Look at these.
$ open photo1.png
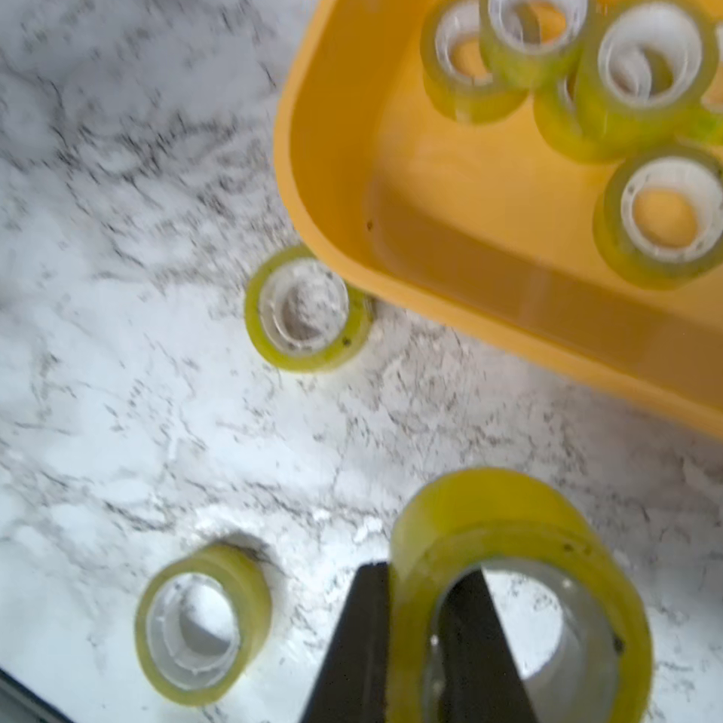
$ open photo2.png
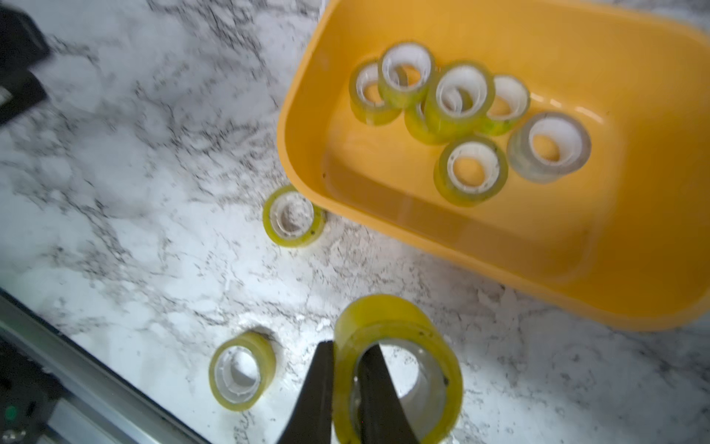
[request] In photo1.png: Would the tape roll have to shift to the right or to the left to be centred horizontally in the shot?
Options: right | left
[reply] right
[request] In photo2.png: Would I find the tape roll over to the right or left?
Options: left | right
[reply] left
